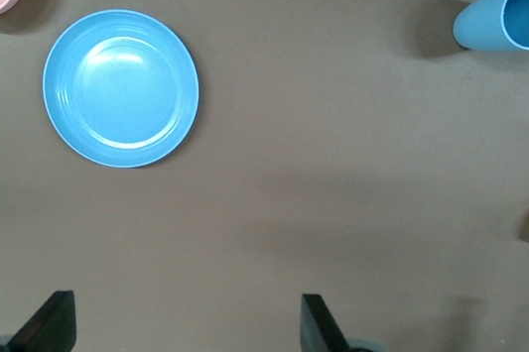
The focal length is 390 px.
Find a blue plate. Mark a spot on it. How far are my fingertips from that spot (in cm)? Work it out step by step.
Where the fingertips would meet: at (191, 302), depth ≈ 16.4 cm
Blue plate: at (120, 84), depth ≈ 50.5 cm
Forward = object depth − fingertip depth = 50.5 − 16.4 = 34.1 cm
Right of the fingertips ≈ -11.6 cm
Down from the fingertips ≈ -16.3 cm
Total distance = √(forward² + right² + down²) = √(34.1² + (-11.6)² + (-16.3)²) = 39.5 cm
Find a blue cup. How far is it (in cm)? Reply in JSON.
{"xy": [495, 23], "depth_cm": 41.1}
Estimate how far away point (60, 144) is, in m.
0.526
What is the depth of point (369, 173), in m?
0.537
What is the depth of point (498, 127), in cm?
52.5
